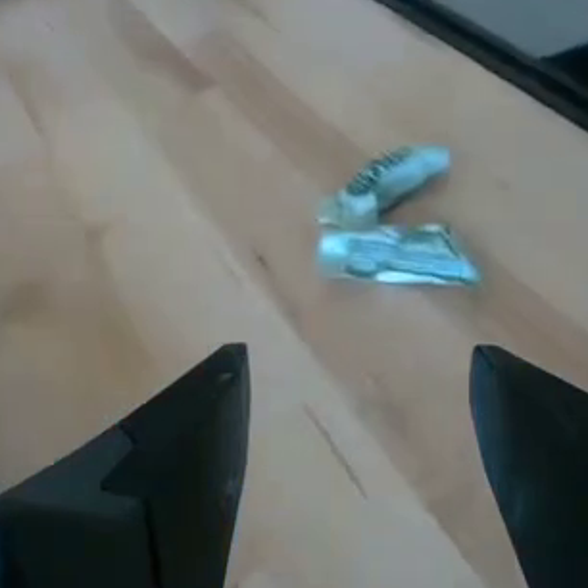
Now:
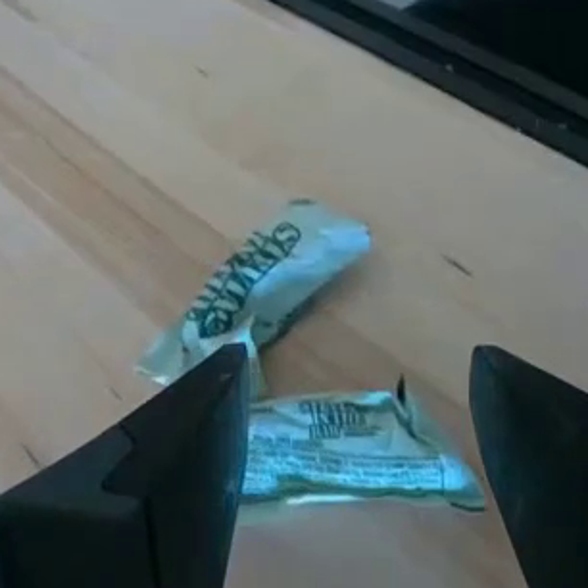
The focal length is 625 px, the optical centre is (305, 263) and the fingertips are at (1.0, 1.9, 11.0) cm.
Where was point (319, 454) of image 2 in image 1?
[399, 251]
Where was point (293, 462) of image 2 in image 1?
[385, 254]
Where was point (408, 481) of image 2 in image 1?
[443, 268]
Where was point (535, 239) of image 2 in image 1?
[551, 176]
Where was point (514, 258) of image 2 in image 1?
[535, 184]
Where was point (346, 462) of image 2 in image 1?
[413, 255]
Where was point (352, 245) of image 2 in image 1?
[438, 162]
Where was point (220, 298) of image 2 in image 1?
[362, 179]
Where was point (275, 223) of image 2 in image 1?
[399, 146]
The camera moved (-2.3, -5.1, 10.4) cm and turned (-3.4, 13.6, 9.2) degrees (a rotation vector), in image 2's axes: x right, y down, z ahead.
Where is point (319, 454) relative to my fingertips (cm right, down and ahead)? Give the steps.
In image 1: (399, 251)
Lens distortion: small
Without the rotation = (399, 251) rotated by (3.4, -13.6, -9.2) degrees = (244, 211)
Parallax in y = 211 − 454 = -243 px
Pixels from centre = 211 − 263 = -52 px
Depth = (focal length × move down − pixels from centre × move ahead) ÷ parallax = (625 × (-5.1) − (-52) × 10.4) ÷ (-243) = (-3187.5 − (-540.8)) ÷ (-243) = -2646.7 ÷ (-243) = 10.9 cm
Right of the camera = (x − centre x) × depth ÷ focal length = (319 − 305) × 10.9 ÷ 625 = 0.2 cm
Down from the camera = (y − centre y) × depth ÷ focal length = (454 − 263) × 10.9 ÷ 625 = 3.3 cm
From the fingertips = (right, down, depth) − fingertips = (0.2, 3.3, 10.9) − (1.0, 1.9, 11.0) = (-0.8, 1.4, -0.1) cm
Is that point where the fingertips would close? maybe
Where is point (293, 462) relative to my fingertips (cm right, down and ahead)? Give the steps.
In image 1: (385, 254)
Lens distortion: small
Without the rotation = (385, 254) rotated by (3.4, -13.6, -9.2) degrees = (231, 216)
Parallax in y = 216 − 462 = -246 px
Pixels from centre = 216 − 263 = -47 px
Depth = (focal length × move down − pixels from centre × move ahead) ÷ parallax = (625 × (-5.1) − (-47) × 10.4) ÷ (-246) = (-3187.5 − (-488.8)) ÷ (-246) = -2698.7 ÷ (-246) = 11.0 cm
Right of the camera = (x − centre x) × depth ÷ focal length = (293 − 305) × 11.0 ÷ 625 = -0.2 cm
Down from the camera = (y − centre y) × depth ÷ focal length = (462 − 263) × 11.0 ÷ 625 = 3.5 cm
From the fingertips = (right, down, depth) − fingertips = (-0.2, 3.5, 11.0) − (1.0, 1.9, 11.0) = (-1.2, 1.6, 0.0) cm
Is that point where the fingertips would close? maybe
